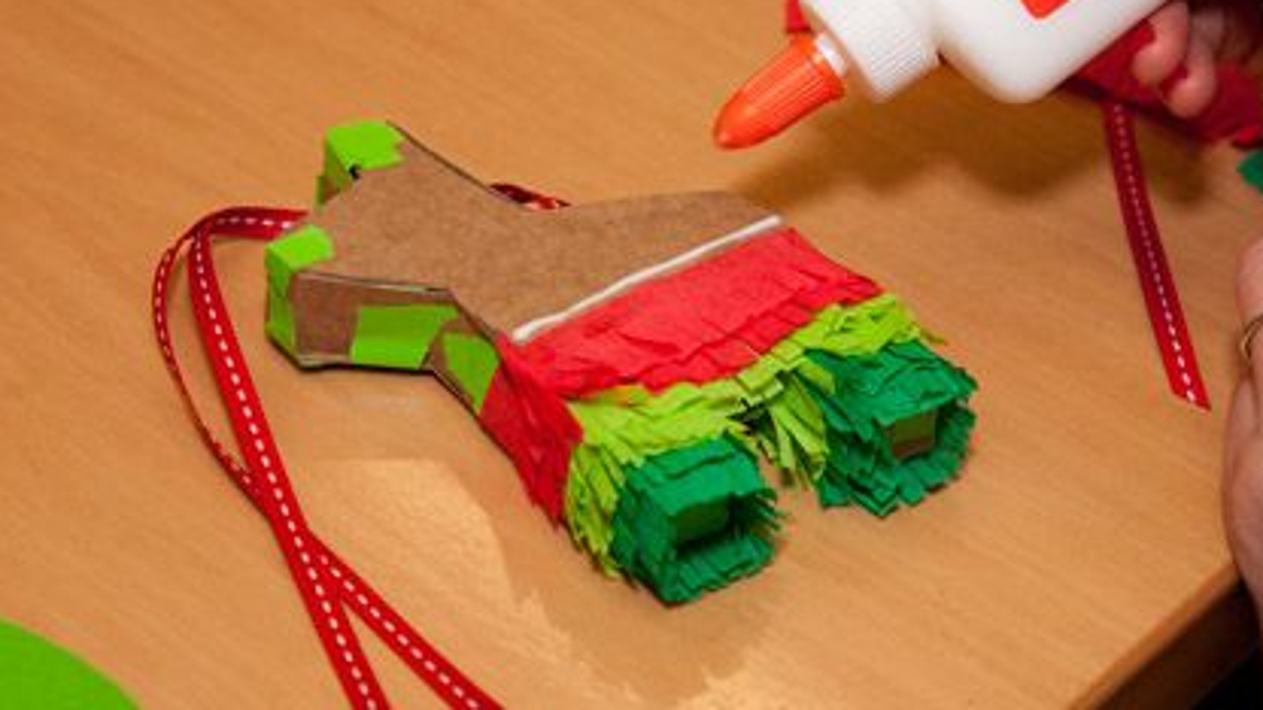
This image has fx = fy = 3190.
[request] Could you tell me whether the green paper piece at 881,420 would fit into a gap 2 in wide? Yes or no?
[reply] yes
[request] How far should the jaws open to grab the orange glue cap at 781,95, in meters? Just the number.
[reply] 0.011
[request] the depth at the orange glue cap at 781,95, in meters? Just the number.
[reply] 0.575
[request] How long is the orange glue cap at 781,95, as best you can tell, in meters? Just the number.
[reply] 0.027
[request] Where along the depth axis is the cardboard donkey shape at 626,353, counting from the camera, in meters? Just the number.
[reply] 0.533
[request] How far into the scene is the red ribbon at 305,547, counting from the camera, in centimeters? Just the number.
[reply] 53.0
